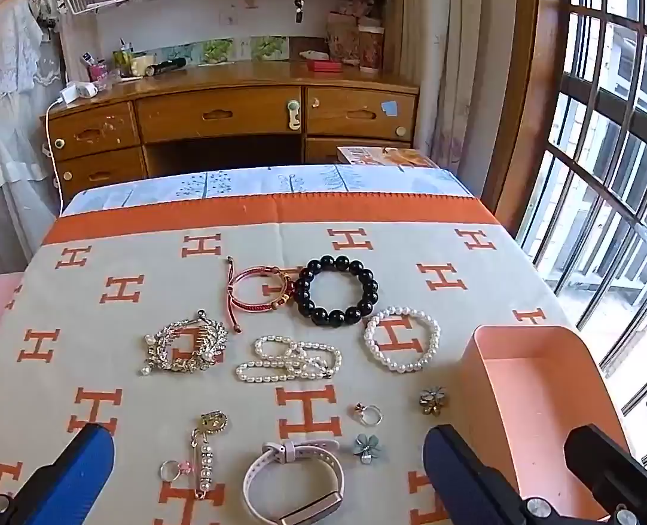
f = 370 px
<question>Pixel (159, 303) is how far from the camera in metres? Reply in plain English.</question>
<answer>In this image, the depth of pixel (159, 303) is roughly 0.336 meters.</answer>
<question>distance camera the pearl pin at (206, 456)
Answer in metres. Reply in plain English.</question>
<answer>The estimated depth of the pearl pin at (206, 456) from the camera is 0.218 meters.</answer>
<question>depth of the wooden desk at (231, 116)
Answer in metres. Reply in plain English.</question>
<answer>In this image, the depth of the wooden desk at (231, 116) is roughly 1.004 meters.</answer>
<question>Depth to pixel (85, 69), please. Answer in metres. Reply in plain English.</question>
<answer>The image puts pixel (85, 69) at a depth of 1.078 meters.</answer>
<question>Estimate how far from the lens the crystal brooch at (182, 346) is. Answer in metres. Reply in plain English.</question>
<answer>In this image, the depth of the crystal brooch at (182, 346) is roughly 0.298 meters.</answer>
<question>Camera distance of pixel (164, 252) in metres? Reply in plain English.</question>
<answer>From the look of it, pixel (164, 252) is 0.399 meters from the camera.</answer>
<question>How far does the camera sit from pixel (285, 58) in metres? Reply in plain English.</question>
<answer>The distance between the camera and pixel (285, 58) comes out to 1.373 meters.</answer>
